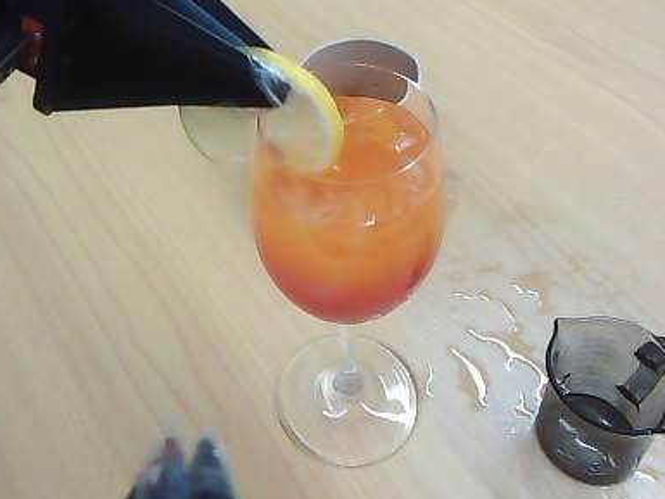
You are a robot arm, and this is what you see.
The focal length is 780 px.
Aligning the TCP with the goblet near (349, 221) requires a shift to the right.
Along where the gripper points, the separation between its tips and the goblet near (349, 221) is 6.1 inches.
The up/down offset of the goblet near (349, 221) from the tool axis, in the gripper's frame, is 3.2 inches down.
